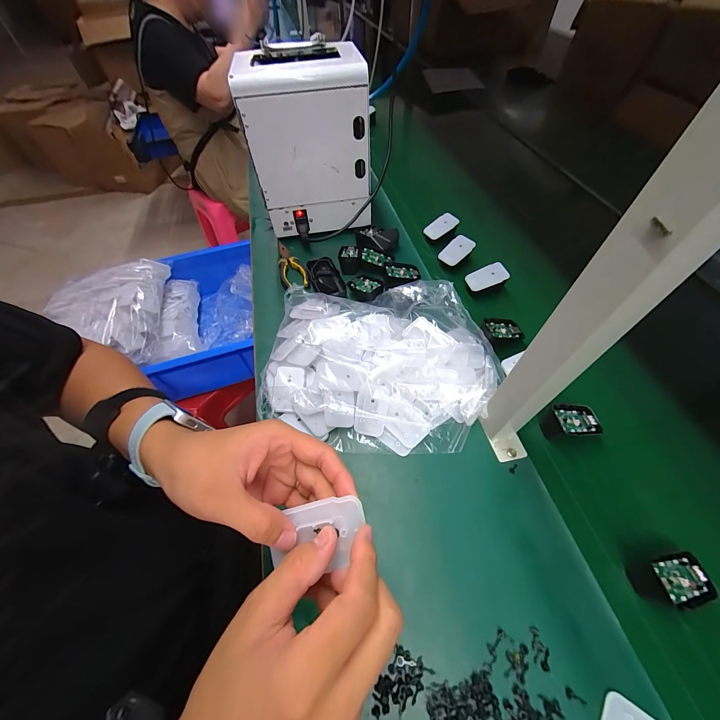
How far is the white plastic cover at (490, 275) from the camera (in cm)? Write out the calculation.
Opposite edges: (467, 286), (506, 269)
Real size ≈ 7.8 cm
Apparent size = √((506 - 467)² + (286 - 269)²) = 43 px
Focal length ≈ 300 px
Distance = focal length × real size / apparent size = 300 × 7.8 / 43 = 54.4 cm
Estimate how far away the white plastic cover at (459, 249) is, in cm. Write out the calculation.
Opposite edges: (443, 264), (469, 238)
Real size ≈ 7.1 cm
Apparent size = √((469 - 443)² + (264 - 238)²) = 37 px
Distance = focal length × real size / apparent size = 300 × 7.1 / 37 = 57.6 cm
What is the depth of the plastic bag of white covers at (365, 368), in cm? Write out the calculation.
Opposite edges: (261, 374), (498, 374)
Real size ≈ 34.8 cm
Apparent size = 498 - 261 = 237 px
Distance = focal length × real size / apparent size = 300 × 34.8 / 237 = 44.1 cm
